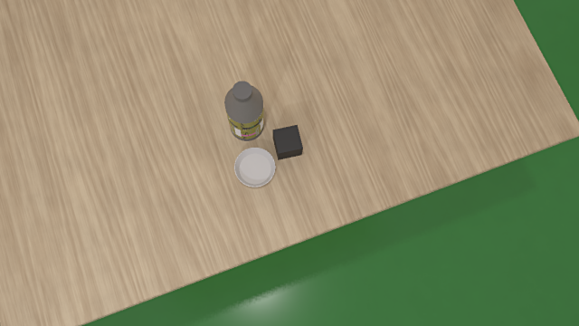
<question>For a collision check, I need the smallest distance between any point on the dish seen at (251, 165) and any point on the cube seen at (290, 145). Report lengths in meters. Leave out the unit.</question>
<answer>0.008</answer>
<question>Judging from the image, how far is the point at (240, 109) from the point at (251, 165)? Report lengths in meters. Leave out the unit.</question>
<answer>0.143</answer>
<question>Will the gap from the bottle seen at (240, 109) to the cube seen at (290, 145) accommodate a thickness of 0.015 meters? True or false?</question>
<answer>true</answer>
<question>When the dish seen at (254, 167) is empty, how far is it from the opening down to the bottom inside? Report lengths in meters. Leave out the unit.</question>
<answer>0.012</answer>
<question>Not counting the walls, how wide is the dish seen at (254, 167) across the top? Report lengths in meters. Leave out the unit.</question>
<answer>0.070</answer>
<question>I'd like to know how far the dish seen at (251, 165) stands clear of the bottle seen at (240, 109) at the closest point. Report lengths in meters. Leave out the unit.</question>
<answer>0.018</answer>
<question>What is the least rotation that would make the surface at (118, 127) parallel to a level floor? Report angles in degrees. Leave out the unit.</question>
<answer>0</answer>
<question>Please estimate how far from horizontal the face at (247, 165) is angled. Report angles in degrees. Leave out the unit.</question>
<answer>0</answer>
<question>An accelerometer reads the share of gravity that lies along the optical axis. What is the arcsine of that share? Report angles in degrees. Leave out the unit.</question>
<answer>75</answer>
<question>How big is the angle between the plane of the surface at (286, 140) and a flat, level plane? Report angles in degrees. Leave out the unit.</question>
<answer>0</answer>
